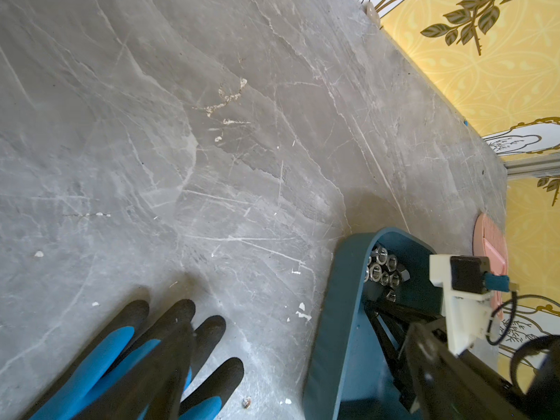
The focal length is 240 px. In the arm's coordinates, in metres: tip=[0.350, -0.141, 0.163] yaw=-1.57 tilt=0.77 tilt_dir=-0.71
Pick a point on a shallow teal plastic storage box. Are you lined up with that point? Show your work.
Shallow teal plastic storage box: at (356, 392)
Spot straight below the gripper: (208, 271)
Error right in the picture ≈ 0.191 m
Error up in the picture ≈ -0.166 m
Picture right, in the arm's axes = (cos(yaw), sin(yaw)) = (cos(-1.57), sin(-1.57)) = (0.001, -1.000)
Picture up, in the arm's axes = (-sin(yaw), cos(yaw)) = (1.000, 0.001)
Move = error right × picture right + error up × picture up = 0.191 × (0.001, -1.000) + (-0.166) × (1.000, 0.001) = (-0.166, -0.191) m
New position = tip + move = (0.350, -0.141) + (-0.166, -0.191) = (0.184, -0.332) m
Distance to move = √((-0.166)² + (-0.191)²) = 0.253 m
Lined up (within 0.02 m)? 0.253 ≥ 0.02, so no
